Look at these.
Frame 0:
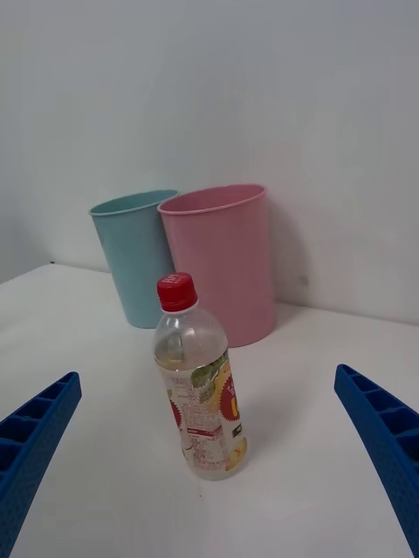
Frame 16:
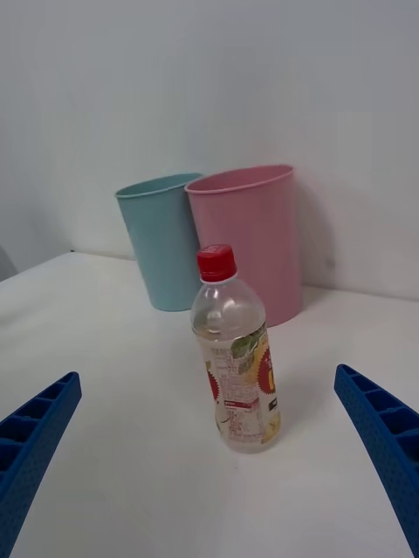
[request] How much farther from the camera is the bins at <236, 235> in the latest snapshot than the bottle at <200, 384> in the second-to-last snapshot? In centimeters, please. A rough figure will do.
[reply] 18 cm
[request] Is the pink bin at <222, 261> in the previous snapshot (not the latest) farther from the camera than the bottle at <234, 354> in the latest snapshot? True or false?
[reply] true
